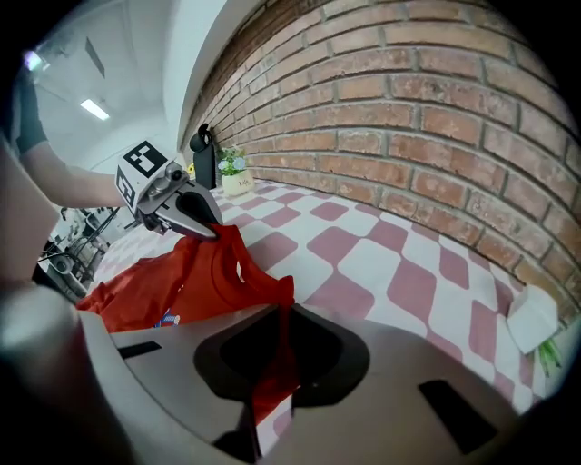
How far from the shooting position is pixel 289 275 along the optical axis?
18.6cm

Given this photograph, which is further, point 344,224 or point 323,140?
point 323,140

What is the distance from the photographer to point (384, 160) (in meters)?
0.231

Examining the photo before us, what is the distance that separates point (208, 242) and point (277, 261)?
4.45 inches

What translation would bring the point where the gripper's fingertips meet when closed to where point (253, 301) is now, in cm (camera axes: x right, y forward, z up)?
(-3.1, 4.0, -2.2)

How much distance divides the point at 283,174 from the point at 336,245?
384 mm

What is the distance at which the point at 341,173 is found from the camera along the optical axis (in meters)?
0.324

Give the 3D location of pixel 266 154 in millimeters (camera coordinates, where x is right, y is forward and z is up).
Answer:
(-84, 509, 336)

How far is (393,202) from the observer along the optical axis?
0.259 meters

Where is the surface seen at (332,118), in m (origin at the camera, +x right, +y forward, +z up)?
(0.109, 0.260, 0.284)

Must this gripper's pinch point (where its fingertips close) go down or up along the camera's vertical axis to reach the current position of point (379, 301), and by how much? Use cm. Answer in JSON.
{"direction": "down", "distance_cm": 2.4}

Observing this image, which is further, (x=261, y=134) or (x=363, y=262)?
(x=261, y=134)

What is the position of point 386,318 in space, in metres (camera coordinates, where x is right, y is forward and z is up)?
(0.110, 0.119, -0.090)

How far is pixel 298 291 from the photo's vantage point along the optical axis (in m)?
0.164

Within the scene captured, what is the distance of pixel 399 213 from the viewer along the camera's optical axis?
0.845 ft

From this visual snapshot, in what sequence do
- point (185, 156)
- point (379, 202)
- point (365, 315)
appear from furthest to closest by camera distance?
point (185, 156) → point (379, 202) → point (365, 315)

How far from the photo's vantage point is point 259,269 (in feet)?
0.570

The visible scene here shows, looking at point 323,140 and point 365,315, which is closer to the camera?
point 365,315

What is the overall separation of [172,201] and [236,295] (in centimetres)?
17.3

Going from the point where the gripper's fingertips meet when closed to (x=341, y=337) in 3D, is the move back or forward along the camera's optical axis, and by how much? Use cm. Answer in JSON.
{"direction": "back", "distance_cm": 4.9}

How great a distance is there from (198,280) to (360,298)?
0.216 meters

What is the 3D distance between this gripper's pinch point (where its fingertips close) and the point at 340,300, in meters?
0.085

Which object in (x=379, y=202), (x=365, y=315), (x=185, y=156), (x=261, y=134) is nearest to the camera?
(x=365, y=315)

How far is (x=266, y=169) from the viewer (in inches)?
21.89

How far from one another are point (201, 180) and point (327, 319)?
47.86 inches

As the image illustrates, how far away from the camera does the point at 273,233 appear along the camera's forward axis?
0.878ft

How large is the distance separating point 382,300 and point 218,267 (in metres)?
0.218
